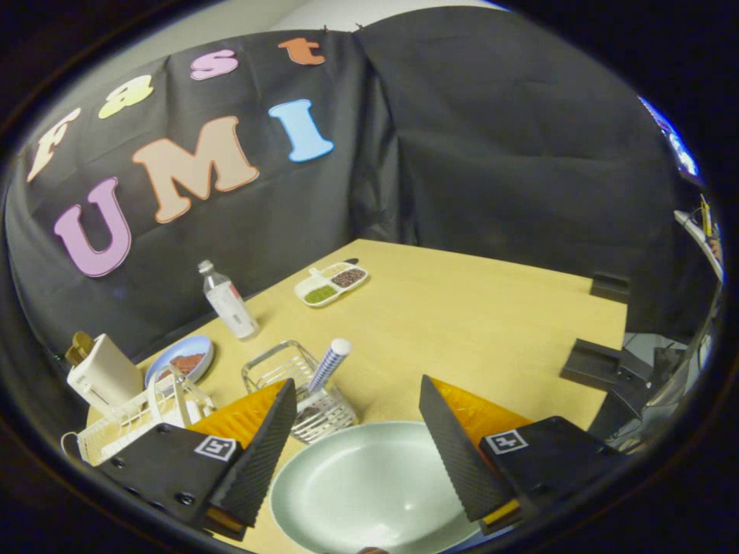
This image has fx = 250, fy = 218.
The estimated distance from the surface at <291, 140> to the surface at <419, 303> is 31.0 inches.
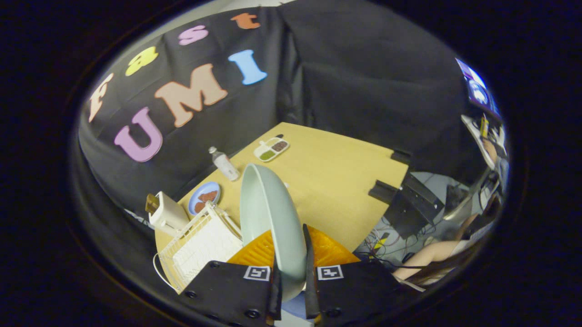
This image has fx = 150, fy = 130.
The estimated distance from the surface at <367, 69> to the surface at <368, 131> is 19.5 inches.
